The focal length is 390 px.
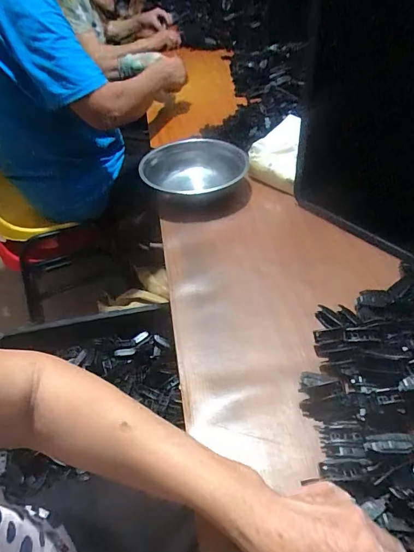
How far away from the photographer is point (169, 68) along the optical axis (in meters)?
1.019

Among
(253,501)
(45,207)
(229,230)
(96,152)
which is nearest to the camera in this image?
(253,501)

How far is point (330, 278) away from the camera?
0.583 metres

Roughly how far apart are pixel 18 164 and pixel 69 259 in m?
0.311

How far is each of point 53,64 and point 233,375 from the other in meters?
0.689

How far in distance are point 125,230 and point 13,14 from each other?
2.338ft

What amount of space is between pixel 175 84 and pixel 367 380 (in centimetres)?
98.0

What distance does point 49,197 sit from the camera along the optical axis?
1.027 meters

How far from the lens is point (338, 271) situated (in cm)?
59.0

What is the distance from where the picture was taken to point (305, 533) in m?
0.276

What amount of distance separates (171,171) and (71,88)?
10.13 inches

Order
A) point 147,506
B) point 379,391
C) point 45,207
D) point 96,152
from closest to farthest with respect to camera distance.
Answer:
1. point 379,391
2. point 147,506
3. point 96,152
4. point 45,207

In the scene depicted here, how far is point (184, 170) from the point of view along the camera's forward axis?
812mm

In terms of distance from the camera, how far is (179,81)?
1.063 m

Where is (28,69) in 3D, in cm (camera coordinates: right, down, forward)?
(-33.4, -38.6, 72.8)

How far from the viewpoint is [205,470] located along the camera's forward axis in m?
0.300

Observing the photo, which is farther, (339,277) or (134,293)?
(134,293)

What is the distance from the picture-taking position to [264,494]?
0.977ft

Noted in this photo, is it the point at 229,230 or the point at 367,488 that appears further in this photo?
the point at 229,230

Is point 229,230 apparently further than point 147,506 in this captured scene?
Yes

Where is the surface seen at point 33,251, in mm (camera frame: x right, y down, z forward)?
(-538, -75, 1202)

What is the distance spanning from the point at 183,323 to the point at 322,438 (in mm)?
225

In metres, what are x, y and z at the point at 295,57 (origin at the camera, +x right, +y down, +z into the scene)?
(0.283, -0.701, 1.246)
